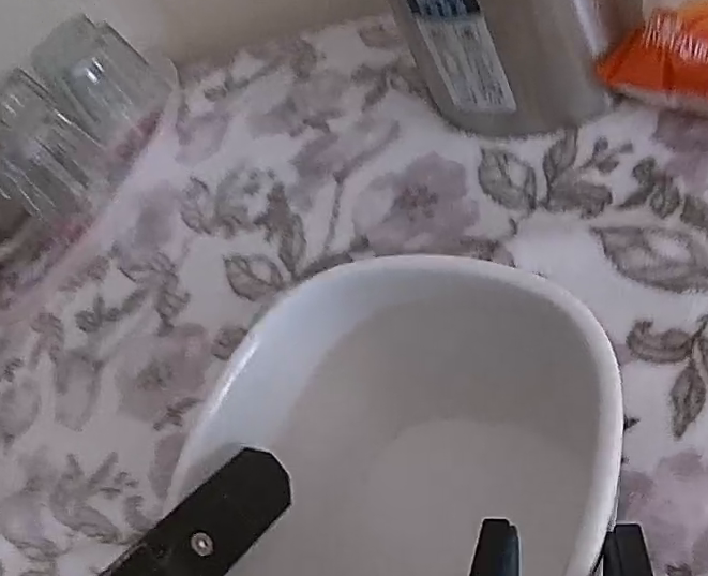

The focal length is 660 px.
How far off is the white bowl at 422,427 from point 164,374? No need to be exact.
22 centimeters
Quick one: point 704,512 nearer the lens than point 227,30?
yes
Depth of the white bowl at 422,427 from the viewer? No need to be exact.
18 centimeters
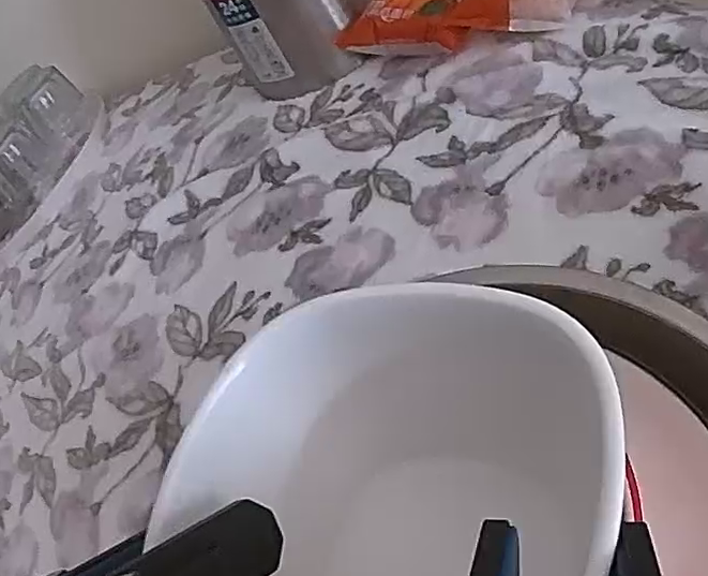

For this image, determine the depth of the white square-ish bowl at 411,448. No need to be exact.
18 centimeters
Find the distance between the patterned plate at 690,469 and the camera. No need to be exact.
17 centimeters
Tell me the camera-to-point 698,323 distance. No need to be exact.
19 centimeters
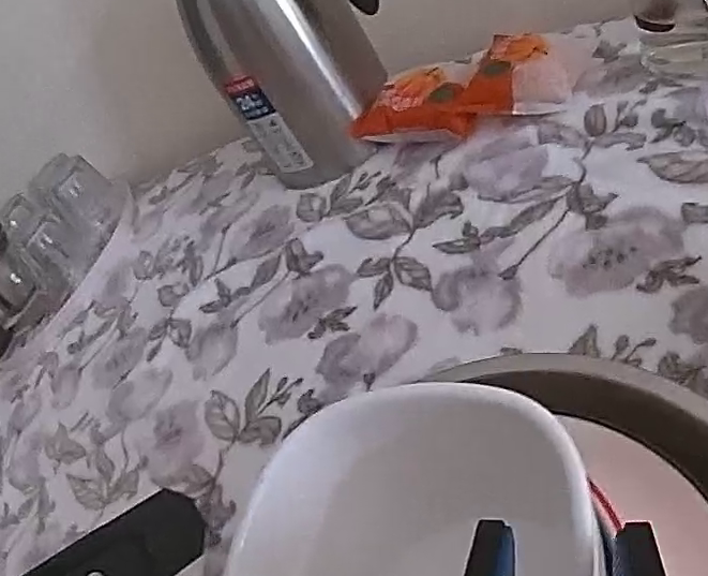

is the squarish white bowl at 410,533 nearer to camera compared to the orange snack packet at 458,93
yes
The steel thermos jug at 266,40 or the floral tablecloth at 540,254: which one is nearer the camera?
the floral tablecloth
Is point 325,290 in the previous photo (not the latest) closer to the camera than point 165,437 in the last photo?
yes
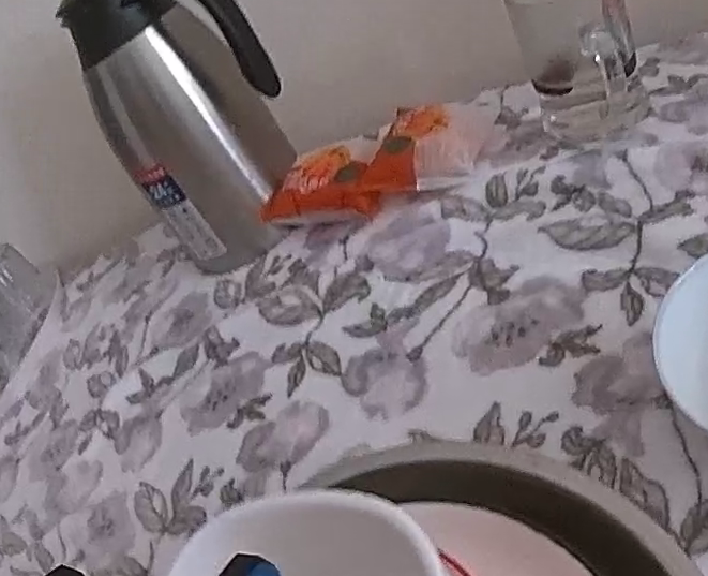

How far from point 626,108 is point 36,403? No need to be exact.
60 centimeters
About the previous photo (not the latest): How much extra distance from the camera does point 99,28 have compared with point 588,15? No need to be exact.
13 centimeters
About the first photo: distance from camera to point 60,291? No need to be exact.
47 centimeters
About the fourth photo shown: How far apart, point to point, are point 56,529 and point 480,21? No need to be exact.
55 centimeters
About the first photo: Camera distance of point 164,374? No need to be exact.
36 centimeters
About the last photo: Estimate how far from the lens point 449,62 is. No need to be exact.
59 centimeters
